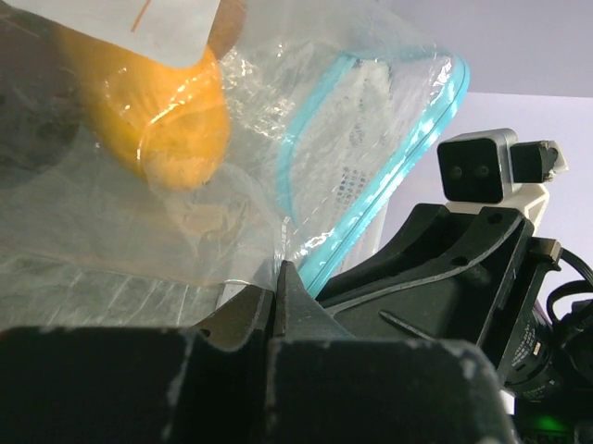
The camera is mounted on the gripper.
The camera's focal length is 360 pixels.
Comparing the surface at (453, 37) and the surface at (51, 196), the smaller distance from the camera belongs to the surface at (51, 196).
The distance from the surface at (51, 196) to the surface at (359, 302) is 18.1 centimetres.
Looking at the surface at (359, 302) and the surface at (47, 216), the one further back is the surface at (47, 216).
